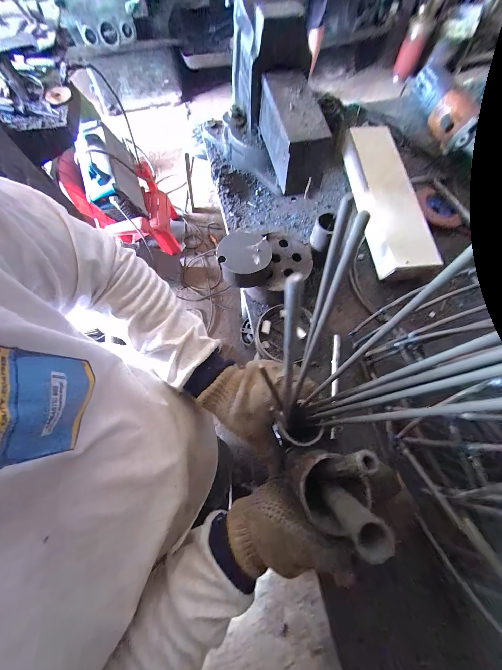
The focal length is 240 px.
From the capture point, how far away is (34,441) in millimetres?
151

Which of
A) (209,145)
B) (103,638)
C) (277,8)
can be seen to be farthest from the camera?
(209,145)

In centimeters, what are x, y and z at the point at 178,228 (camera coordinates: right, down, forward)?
(-48.0, -70.0, 158.6)

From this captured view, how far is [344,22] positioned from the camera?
155.6 cm

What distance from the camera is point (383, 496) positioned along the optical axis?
21.3cm

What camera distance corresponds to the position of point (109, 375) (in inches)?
8.77

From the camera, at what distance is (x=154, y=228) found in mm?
1259

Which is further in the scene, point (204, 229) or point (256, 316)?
point (204, 229)

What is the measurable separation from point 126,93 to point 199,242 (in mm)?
1528

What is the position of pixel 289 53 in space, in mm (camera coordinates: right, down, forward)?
(60, -442, 378)

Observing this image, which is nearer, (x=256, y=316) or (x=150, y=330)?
(x=150, y=330)

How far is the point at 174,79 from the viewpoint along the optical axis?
1.850m

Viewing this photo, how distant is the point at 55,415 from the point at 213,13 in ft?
8.582

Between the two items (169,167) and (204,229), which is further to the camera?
(169,167)

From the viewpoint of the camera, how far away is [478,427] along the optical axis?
0.784ft

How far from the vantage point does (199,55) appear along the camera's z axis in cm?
177.2

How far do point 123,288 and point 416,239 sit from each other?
0.402 m

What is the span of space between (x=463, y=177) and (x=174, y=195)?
1.677 metres

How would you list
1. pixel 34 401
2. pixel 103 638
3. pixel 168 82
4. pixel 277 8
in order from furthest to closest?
pixel 168 82, pixel 277 8, pixel 103 638, pixel 34 401

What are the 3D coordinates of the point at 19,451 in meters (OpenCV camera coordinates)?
(-0.136, 0.069, 0.142)

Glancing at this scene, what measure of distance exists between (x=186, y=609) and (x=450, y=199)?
66.3 centimetres

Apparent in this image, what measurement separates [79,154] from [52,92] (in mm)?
320

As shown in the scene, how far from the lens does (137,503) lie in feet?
0.701
